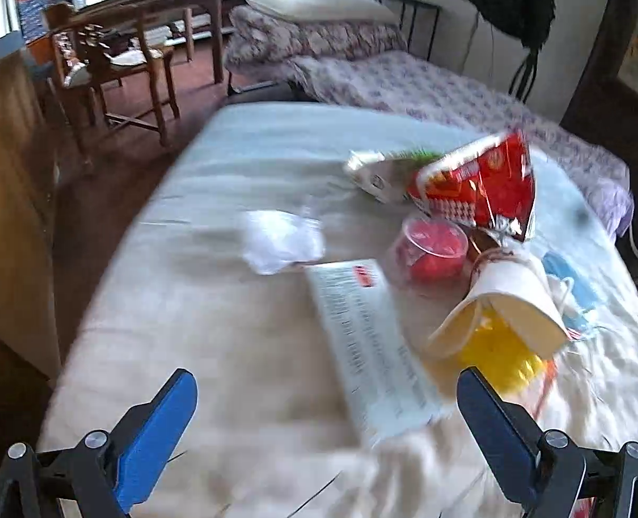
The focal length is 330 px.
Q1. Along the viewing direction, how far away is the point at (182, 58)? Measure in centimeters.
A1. 229.1 cm

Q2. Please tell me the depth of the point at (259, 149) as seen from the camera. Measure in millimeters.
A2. 307 mm

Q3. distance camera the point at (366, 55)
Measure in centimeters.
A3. 130.2 cm

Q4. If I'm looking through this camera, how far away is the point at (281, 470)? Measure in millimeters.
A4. 130 mm

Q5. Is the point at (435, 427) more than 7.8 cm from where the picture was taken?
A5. Yes

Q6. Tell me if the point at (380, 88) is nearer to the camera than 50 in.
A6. Yes

